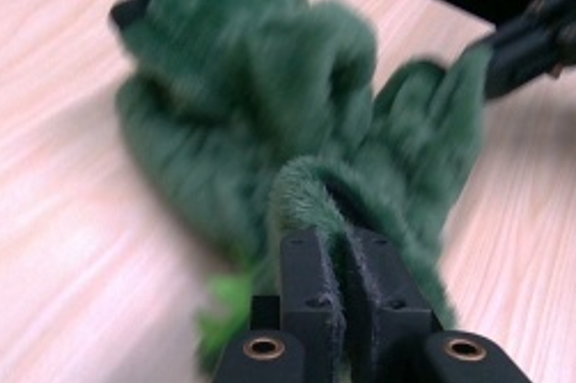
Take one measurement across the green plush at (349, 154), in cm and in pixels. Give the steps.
Actual size ~ 14.5 cm
Edges: (141, 165), (478, 148)
Size in the image = sqrt((478 - 141)**2 + (165 - 148)**2) = 337 px
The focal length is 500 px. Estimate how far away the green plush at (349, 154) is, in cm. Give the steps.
Distance from the camera = focal length * actual size / size in the image = 500 * 14.5 / 337 = 21.5 cm
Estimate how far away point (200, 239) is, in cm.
21.3
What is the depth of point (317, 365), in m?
0.080
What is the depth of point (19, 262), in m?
0.188
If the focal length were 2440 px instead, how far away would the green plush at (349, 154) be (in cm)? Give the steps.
Distance from the camera = focal length * actual size / size in the image = 2440 * 14.5 / 337 = 105.0 cm
